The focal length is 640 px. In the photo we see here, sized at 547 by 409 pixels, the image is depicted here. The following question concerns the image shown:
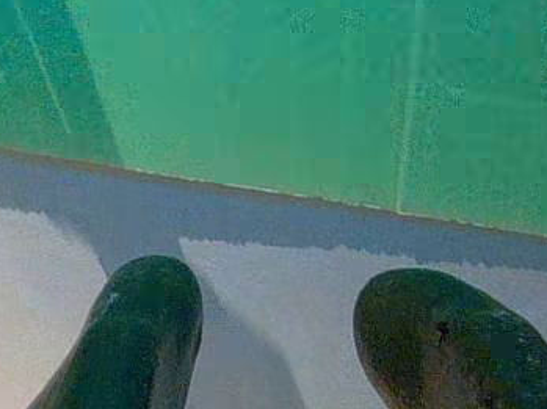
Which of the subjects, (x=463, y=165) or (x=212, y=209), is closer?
(x=463, y=165)

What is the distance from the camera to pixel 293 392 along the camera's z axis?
350 mm

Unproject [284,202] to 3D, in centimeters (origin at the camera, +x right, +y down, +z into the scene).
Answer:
(0.4, 0.0, 26.1)

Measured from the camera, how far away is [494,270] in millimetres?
243

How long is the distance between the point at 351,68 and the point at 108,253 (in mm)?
181

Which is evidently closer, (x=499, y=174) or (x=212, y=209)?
(x=499, y=174)

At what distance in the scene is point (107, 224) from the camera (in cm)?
31.6

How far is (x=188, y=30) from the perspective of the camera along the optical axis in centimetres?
22.0

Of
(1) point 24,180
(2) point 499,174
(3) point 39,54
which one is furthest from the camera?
(1) point 24,180

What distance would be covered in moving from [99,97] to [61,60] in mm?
20

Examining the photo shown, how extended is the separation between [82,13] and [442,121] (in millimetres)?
132

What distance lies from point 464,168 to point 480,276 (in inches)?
2.17

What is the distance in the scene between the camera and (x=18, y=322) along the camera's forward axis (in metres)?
0.422

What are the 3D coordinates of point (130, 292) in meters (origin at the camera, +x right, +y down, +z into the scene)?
(-0.020, 0.012, 0.087)

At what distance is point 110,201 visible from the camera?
0.303m

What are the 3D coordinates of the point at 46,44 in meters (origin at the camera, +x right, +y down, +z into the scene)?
(-0.088, -0.062, 0.246)

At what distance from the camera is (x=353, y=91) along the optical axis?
21.1cm

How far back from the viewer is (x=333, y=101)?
0.216 m

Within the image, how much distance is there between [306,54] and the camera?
0.686 feet

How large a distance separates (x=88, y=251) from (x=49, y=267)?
41 millimetres

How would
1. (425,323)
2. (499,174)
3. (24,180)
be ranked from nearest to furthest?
(425,323)
(499,174)
(24,180)

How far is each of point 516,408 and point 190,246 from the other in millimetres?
247
